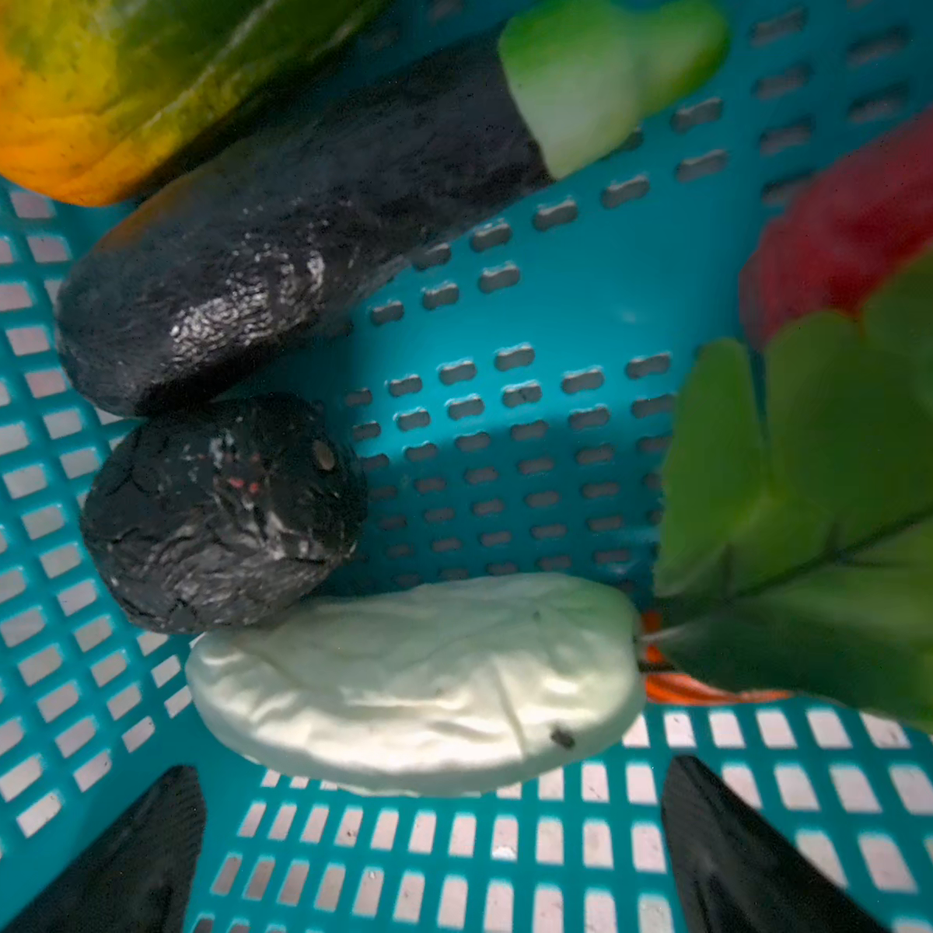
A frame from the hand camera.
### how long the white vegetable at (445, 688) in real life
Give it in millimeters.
108 millimeters

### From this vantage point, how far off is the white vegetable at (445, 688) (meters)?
0.117 meters

